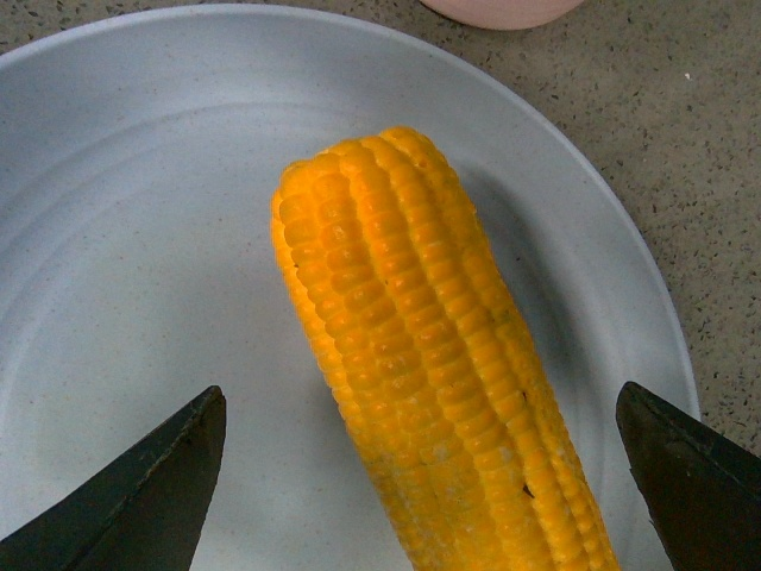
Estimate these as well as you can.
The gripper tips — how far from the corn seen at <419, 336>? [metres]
roughly 0.014 m
